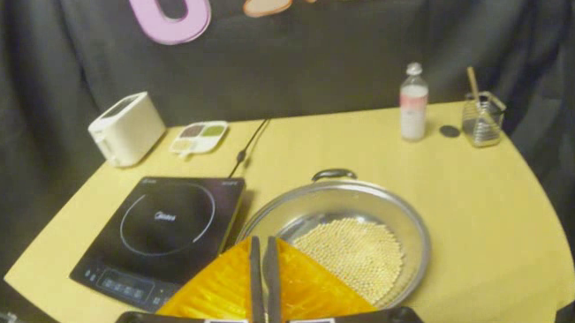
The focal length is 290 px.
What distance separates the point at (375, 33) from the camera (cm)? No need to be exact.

I'd estimate 60 cm.

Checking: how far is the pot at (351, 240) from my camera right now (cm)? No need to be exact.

44 cm, roughly.

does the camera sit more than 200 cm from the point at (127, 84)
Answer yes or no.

no

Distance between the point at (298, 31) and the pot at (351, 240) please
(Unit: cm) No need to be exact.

About 54 cm, straight-line.

